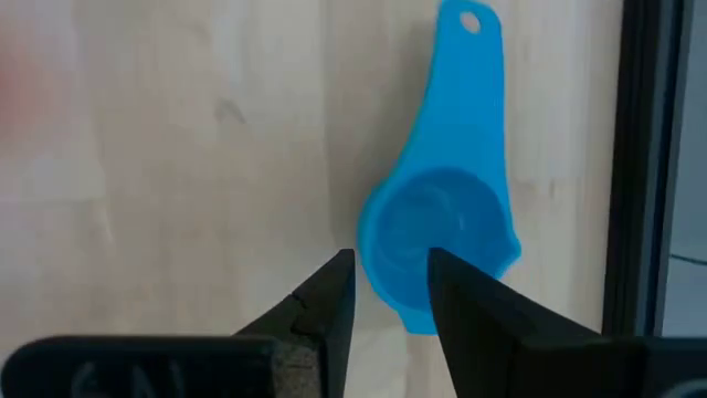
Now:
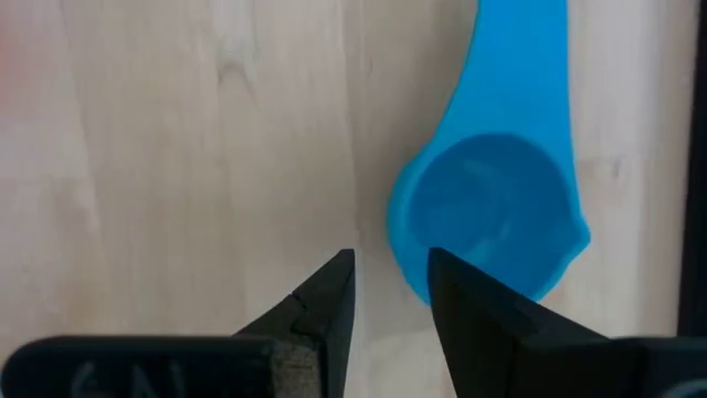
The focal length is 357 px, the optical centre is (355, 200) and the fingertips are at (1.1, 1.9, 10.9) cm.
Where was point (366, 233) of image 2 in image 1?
[340, 244]
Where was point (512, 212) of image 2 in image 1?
[460, 229]
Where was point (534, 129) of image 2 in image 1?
[475, 165]
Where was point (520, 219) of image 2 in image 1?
[468, 234]
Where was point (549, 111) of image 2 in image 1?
[488, 150]
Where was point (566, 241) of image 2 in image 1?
[502, 252]
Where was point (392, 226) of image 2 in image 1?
[362, 239]
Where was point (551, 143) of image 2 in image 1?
[489, 175]
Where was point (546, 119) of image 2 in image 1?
[485, 157]
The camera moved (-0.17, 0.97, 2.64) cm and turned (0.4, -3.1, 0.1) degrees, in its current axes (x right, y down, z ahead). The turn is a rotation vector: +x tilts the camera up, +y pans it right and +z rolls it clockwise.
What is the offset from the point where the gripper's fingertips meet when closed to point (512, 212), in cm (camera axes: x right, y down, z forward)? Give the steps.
Match in image 1: (460, 229)
Lens distortion: small
With the camera's turn undone = (460, 229) rotated by (-0.4, 3.1, -0.1) degrees = (481, 232)
Shift in x = 481 - 512 = -31 px
Pixels from centre = 481 - 355 = 126 px
Depth = (focal length * move right - pixels from centre * move ahead) / shift = (357 * (-0.17) - 126 * 2.64) / (-31) = (-60.69 - 332.64) / (-31) = -393.33 / (-31) = 12.7 cm
Right of the camera = (x - centre x) * depth / focal length = (512 - 355) * 12.7 / 357 = 5.6 cm
Down from the camera = (y - centre y) * depth / focal length = (212 - 200) * 12.7 / 357 = 0.4 cm
Offset = (right, down, depth) - fingertips = (5.6, 0.4, 12.7) - (1.1, 1.9, 10.9) = (4.5, -1.5, 1.8) cm
Between the fingers? no
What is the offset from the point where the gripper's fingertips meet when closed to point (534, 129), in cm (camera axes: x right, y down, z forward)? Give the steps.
Match in image 1: (475, 165)
Lens distortion: small
With the camera's turn undone = (475, 165) rotated by (-0.4, 3.1, -0.1) degrees = (497, 167)
Shift in y = 167 - 129 = 38 px
Pixels from centre = 167 - 200 = -33 px
Depth = (focal length * move down - pixels from centre * move ahead) / shift = (357 * 0.97 - (-33) * 2.64) / 38 = (346.29 - (-87.12)) / 38 = 433.41 / 38 = 11.4 cm
Right of the camera = (x - centre x) * depth / focal length = (534 - 355) * 11.4 / 357 = 5.7 cm
Down from the camera = (y - centre y) * depth / focal length = (129 - 200) * 11.4 / 357 = -2.3 cm
Offset = (right, down, depth) - fingertips = (5.7, -2.3, 11.4) - (1.1, 1.9, 10.9) = (4.6, -4.2, 0.5) cm
Between the fingers? no
